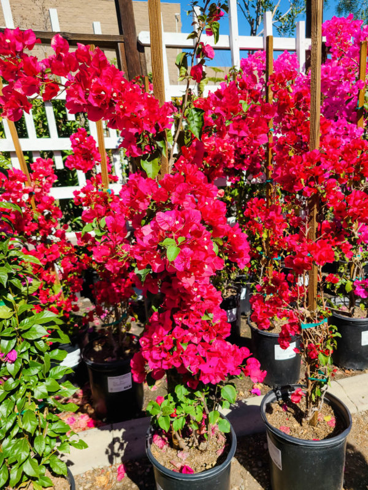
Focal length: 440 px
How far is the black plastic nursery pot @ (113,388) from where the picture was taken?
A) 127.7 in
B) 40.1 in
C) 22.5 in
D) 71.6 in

D

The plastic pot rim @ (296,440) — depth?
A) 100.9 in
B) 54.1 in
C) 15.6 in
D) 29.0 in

B

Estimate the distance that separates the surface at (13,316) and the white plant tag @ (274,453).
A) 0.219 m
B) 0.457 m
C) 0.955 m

C

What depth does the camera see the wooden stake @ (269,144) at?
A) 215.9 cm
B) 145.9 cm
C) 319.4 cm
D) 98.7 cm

A

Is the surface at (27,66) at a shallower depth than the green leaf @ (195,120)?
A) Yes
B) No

A

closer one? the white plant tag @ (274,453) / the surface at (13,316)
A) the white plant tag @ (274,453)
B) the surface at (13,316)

B

